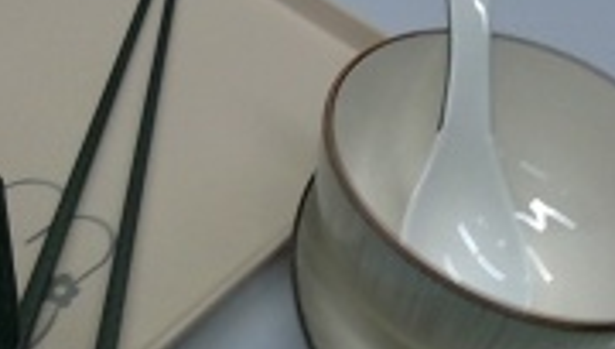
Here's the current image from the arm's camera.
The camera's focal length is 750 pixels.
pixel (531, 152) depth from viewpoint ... 261 mm.
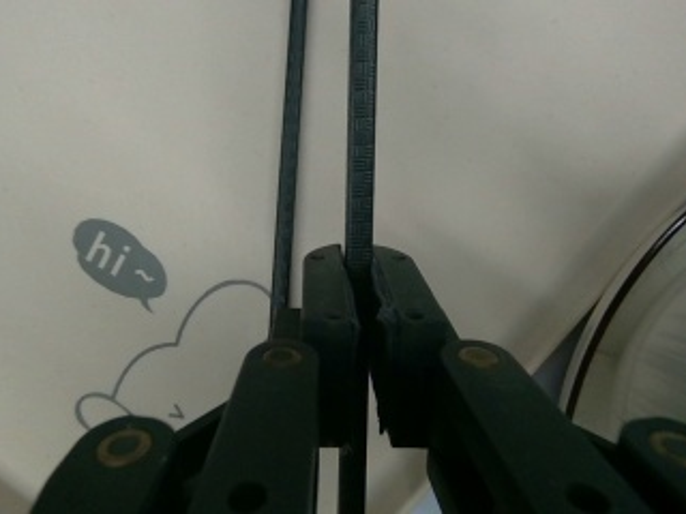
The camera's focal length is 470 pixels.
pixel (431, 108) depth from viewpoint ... 135 mm.
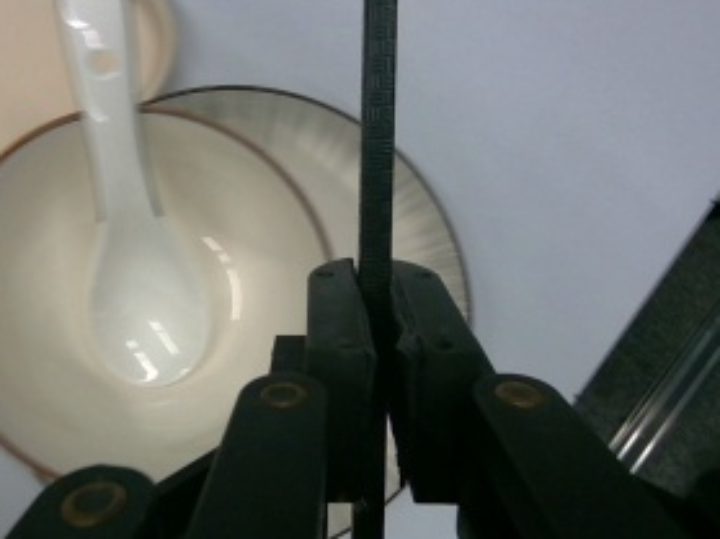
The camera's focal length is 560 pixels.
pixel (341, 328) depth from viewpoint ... 82 mm.
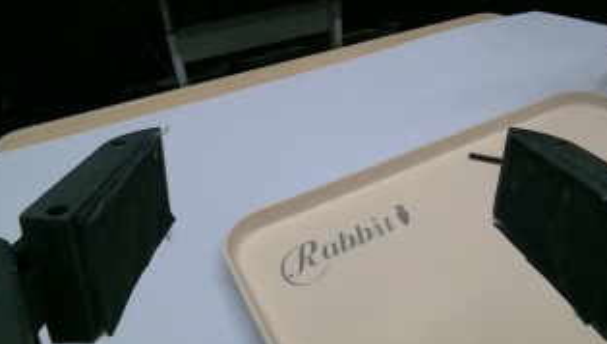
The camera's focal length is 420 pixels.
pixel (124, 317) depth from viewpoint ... 248 mm.
